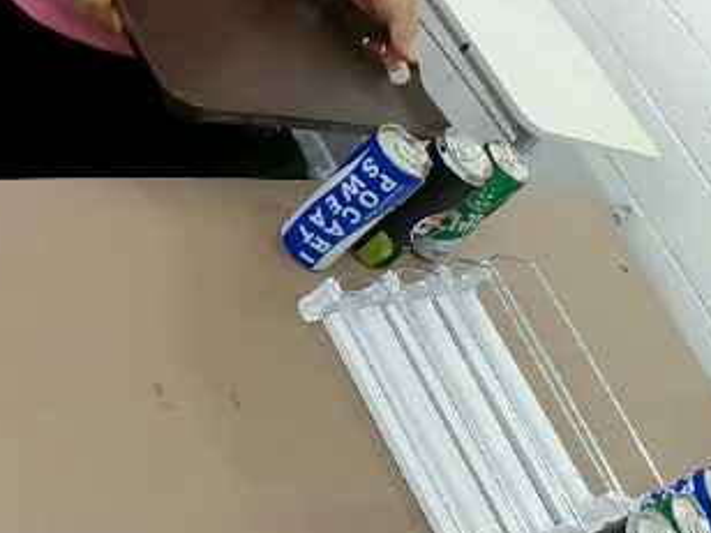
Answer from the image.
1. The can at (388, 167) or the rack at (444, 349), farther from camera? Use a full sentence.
Between the rack at (444, 349) and the can at (388, 167), the one that lies farther from the camera is the rack.
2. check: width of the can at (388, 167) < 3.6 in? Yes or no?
yes
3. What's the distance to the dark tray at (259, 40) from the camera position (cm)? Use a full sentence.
The range from the camera to the dark tray at (259, 40) is 77.3 cm.
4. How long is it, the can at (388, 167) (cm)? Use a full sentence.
Along its longest axis, the can at (388, 167) measures 13.7 cm.
